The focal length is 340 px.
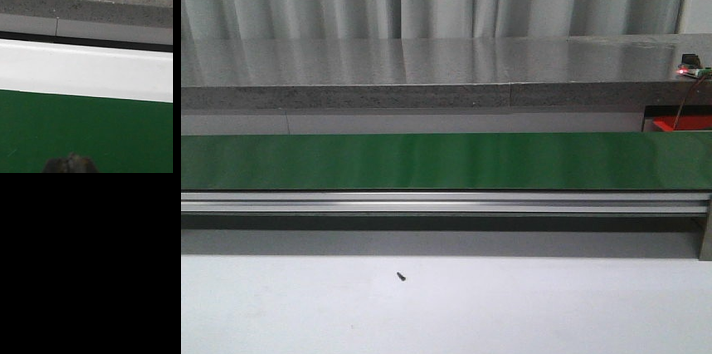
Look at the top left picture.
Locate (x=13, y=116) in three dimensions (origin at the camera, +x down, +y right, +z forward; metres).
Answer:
(0.036, -0.085, 0.399)

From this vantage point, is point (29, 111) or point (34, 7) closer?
point (29, 111)

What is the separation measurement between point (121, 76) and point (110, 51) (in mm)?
56

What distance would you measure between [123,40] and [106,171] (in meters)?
0.284

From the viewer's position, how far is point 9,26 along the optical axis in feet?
1.856

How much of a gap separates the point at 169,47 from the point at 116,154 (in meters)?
0.293

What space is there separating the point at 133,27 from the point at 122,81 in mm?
90

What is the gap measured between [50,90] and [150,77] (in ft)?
0.534

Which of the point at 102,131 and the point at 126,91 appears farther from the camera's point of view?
the point at 126,91

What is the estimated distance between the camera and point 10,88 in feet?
1.671

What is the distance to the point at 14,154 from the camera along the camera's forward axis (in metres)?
0.366

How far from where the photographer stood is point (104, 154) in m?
0.383

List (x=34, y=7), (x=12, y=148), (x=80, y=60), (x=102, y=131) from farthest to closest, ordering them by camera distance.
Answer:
(x=80, y=60)
(x=34, y=7)
(x=102, y=131)
(x=12, y=148)

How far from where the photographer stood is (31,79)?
0.527 meters

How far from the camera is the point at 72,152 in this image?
377mm

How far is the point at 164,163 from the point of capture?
1.266ft

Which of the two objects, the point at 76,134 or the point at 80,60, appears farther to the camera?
the point at 80,60

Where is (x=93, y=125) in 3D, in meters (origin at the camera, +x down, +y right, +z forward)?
(0.046, 0.009, 0.406)

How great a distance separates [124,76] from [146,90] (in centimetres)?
4.3

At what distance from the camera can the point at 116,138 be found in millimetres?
398

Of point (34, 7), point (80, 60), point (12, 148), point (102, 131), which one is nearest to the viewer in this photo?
point (12, 148)

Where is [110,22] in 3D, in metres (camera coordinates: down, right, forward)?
(-0.099, 0.036, 0.547)

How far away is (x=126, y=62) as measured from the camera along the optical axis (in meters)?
0.576
